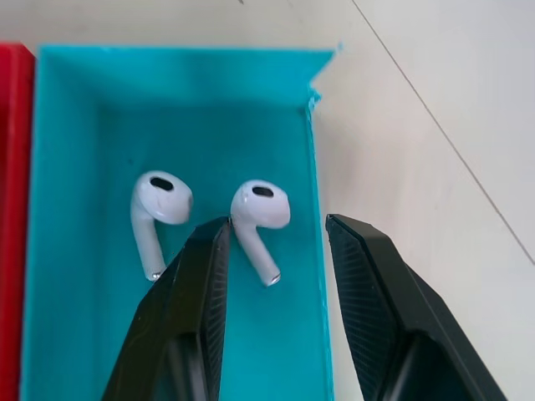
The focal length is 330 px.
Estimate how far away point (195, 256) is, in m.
0.072
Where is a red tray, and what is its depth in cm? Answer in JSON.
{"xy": [17, 60], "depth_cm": 10.8}
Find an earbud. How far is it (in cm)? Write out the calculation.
Pixel: (261, 204)
Edge pixels: (260, 180), (260, 277)
Apparent span = 277 - 180 = 97 px
Actual span ≈ 3.8 cm
Distance from the camera = focal length * actual span / apparent span = 330 * 3.8 / 97 = 12.9 cm
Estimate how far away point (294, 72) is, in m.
0.131
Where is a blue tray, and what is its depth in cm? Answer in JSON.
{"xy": [112, 91], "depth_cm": 13.1}
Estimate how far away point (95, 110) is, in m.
0.137
